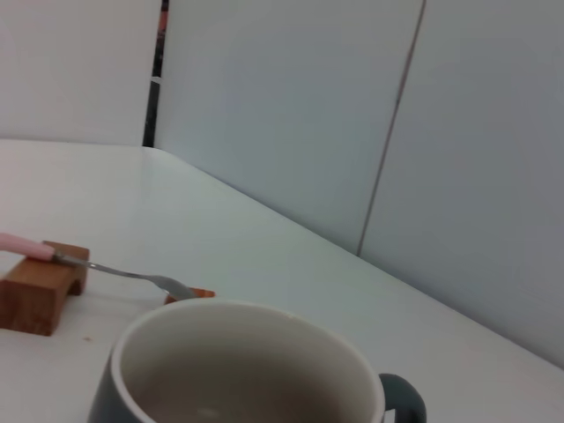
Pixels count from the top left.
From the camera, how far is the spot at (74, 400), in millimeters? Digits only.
253
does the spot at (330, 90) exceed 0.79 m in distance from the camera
No.
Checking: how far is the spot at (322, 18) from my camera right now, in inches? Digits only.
21.5
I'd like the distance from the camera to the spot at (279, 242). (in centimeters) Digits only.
52.6
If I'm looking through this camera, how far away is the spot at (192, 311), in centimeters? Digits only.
18.3
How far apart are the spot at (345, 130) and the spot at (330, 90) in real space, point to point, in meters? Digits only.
0.046
